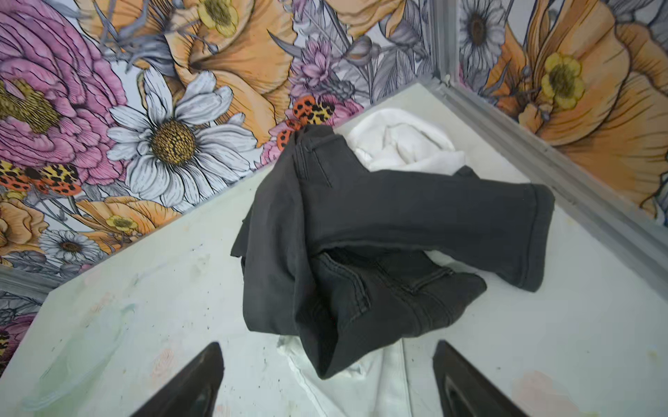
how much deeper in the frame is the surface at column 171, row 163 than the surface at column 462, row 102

My estimate is 10.7 centimeters.

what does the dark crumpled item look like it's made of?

it looks like it's made of soft woven fabric.

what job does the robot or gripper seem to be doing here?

it seems to be handling clothes, maybe picking up or folding the crumpled garment.

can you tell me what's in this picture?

a crumpled dark garment lies on top of some white fabric on a pale, smudged surface, with floral-patterned panels behind it and two dark gripper tips at the bottom edge.

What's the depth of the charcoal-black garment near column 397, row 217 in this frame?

Somewhere near 23.7 centimeters.

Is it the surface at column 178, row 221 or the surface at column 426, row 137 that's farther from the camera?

The surface at column 178, row 221 lies farther out.

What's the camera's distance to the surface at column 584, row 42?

Maybe 24.7 centimeters.

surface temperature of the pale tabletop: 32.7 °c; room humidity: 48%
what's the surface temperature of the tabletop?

32.7 °c

